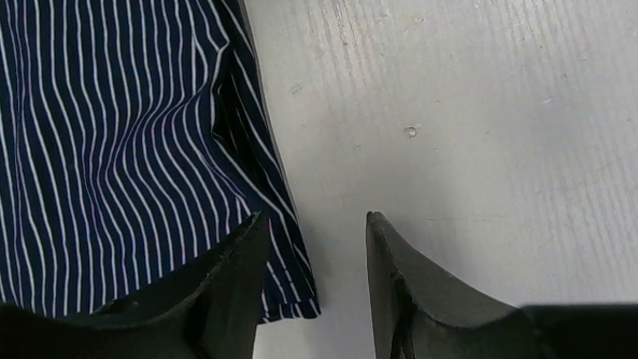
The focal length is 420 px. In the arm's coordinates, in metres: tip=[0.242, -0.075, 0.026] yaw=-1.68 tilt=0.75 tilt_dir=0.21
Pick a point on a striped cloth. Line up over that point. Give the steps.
Striped cloth: at (100, 81)
Where the gripper would land: (334, 204)
Gap right in the picture ≈ -0.102 m
Gap up in the picture ≈ 0.048 m
Picture right, in the arm's axes = (cos(yaw), sin(yaw)) = (cos(-1.68), sin(-1.68)) = (-0.109, -0.994)
Picture up, in the arm's axes = (-sin(yaw), cos(yaw)) = (0.994, -0.109)
Move = gap right * picture right + gap up * picture up = -0.102 * (-0.109, -0.994) + 0.048 * (0.994, -0.109) = (0.059, 0.096) m
New position = tip + move = (0.242, -0.075) + (0.059, 0.096) = (0.301, 0.021) m
Length of the move = sqrt(0.059^2 + 0.096^2) = 0.113 m
Lined up before moving (within 0.02 m)? 0.113 >= 0.02, so no
